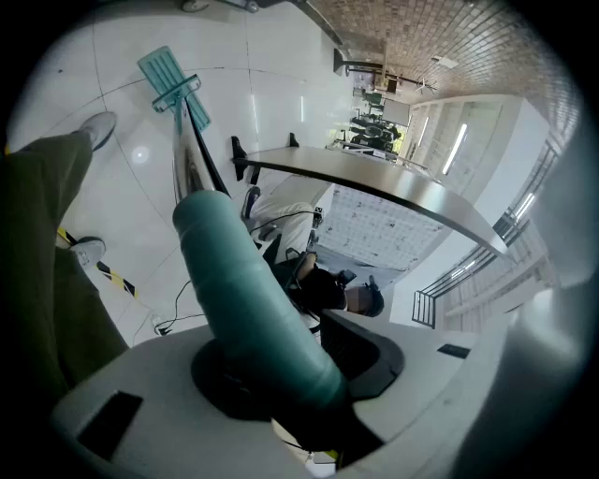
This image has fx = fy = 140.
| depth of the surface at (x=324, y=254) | 2.350 m |
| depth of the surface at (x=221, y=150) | 0.694 m |
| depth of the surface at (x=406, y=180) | 0.741 m |
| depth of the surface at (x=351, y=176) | 0.617 m |
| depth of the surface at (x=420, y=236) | 1.376 m |
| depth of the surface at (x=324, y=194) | 1.288 m |
